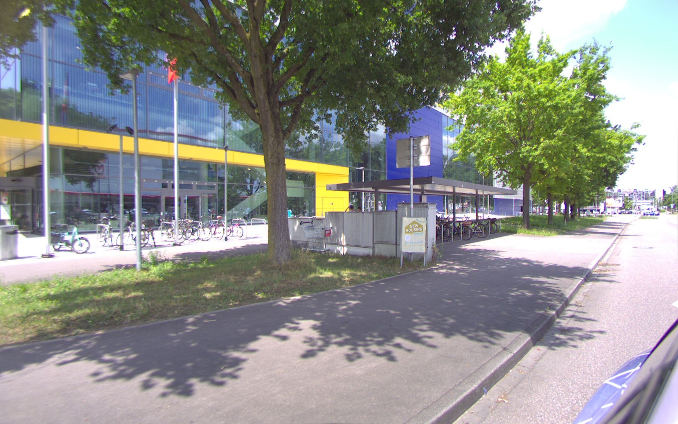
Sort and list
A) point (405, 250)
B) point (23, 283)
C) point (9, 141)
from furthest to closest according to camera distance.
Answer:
point (9, 141) > point (405, 250) > point (23, 283)

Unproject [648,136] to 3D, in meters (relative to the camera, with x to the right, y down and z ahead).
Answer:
(20.29, -4.43, 22.63)

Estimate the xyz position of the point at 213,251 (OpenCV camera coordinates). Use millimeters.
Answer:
(-4195, 1459, 12100)

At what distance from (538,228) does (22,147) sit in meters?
33.0

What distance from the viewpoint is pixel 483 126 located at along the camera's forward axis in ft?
84.9

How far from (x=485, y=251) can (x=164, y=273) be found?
33.2 ft

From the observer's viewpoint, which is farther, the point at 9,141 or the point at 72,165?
the point at 72,165

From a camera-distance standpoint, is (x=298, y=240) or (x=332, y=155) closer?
(x=298, y=240)

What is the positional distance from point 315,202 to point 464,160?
1337 cm

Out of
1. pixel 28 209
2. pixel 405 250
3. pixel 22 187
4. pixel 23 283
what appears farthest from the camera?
pixel 28 209

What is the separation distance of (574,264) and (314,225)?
25.8 ft

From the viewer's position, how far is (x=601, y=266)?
32.9ft

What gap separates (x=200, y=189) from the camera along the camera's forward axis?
78.1 ft

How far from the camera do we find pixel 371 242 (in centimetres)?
1091

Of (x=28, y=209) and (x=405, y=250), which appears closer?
(x=405, y=250)

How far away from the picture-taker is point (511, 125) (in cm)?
2283

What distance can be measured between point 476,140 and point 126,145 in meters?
22.1

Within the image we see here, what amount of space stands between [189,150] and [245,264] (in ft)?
51.0

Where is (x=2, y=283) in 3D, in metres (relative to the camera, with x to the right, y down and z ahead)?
(-6.87, 1.50, 7.25)

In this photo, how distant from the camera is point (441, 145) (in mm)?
53075

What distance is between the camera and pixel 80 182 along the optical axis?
32522mm

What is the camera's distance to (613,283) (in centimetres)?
764

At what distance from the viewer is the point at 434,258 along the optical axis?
990 centimetres
